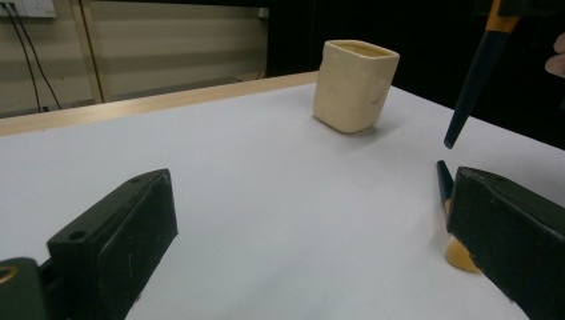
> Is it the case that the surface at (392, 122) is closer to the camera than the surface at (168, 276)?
Nope.
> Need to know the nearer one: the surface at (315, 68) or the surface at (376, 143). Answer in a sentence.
The surface at (376, 143) is closer to the camera.
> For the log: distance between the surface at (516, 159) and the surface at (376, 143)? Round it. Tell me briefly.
Straight line: 8 in.
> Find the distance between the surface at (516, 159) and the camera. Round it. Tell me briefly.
Approximately 16 in.
